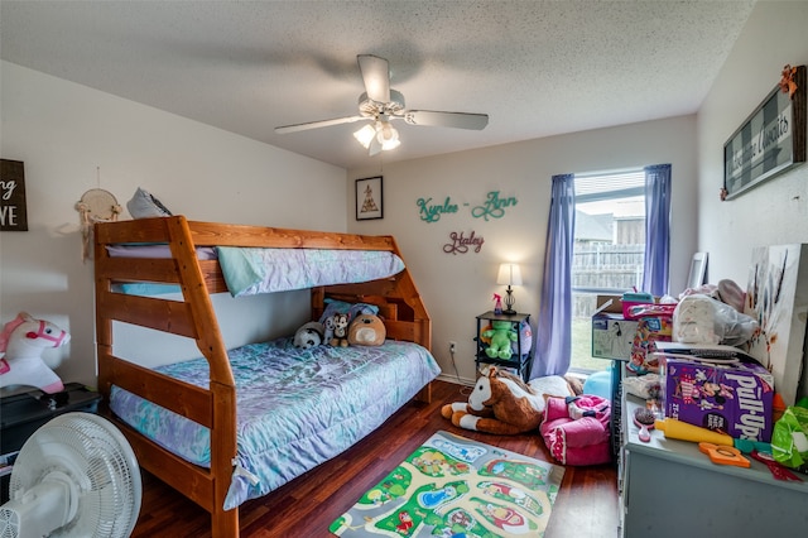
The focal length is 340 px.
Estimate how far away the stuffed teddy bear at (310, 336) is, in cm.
314.1
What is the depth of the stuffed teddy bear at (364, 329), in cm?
310.9
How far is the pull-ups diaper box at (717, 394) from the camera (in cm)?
105.5
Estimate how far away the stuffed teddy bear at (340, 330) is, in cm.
316.0
